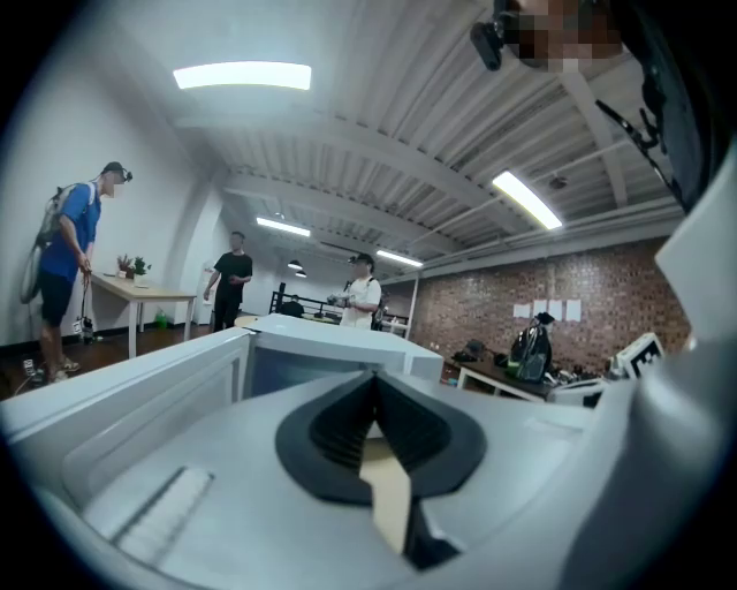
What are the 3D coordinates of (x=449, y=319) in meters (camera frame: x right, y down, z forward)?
(1.888, 0.705, 3.757)

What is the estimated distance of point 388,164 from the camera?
1.617 meters

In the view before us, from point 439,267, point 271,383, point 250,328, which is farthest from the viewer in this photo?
point 439,267

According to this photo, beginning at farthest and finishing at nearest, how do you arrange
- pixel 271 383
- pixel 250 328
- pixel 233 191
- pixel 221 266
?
pixel 233 191, pixel 221 266, pixel 271 383, pixel 250 328

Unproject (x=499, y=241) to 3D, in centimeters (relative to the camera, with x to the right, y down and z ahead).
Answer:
(218.2, -79.8, 243.0)

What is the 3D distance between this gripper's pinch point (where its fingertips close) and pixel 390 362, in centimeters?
27.1

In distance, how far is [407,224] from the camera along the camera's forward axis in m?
3.188

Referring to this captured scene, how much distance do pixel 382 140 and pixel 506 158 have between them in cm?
137.5

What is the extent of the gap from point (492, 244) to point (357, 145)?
8.527 ft

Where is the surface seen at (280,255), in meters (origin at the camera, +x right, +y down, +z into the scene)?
(-2.600, -1.015, 4.790)

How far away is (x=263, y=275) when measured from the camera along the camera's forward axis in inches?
183.67

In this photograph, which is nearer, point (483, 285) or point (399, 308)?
point (483, 285)

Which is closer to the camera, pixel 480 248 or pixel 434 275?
pixel 480 248

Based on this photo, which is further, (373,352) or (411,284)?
(411,284)

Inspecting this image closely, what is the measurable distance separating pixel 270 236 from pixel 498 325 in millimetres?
5834

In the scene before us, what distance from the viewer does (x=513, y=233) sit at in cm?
228.2

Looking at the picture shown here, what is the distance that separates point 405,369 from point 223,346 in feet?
1.095

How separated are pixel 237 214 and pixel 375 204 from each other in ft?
9.718

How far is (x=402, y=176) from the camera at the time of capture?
6.951 ft

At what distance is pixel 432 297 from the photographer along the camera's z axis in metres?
4.538

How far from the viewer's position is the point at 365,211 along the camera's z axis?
9.713ft

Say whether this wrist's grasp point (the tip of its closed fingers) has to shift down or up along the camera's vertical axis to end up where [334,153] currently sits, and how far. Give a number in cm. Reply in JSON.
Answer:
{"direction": "up", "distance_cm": 179.6}

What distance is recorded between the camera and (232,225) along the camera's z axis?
10.126ft

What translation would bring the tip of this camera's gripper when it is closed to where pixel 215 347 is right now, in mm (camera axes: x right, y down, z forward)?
(-176, 11, 41)

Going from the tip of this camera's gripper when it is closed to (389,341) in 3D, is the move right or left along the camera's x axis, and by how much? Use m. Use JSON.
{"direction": "right", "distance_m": 0.051}

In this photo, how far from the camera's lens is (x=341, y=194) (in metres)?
2.751

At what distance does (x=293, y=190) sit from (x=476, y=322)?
164.41 inches
